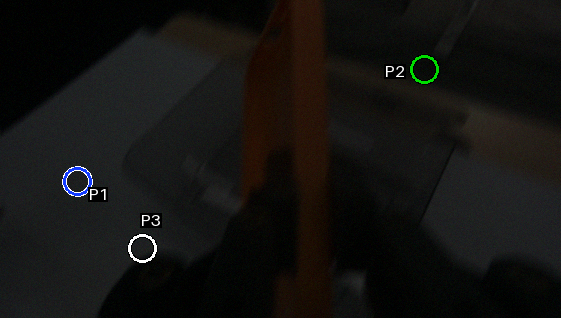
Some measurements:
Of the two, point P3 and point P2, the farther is point P2.
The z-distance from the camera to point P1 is 35.8 cm.
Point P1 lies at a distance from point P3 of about 13.9 cm.
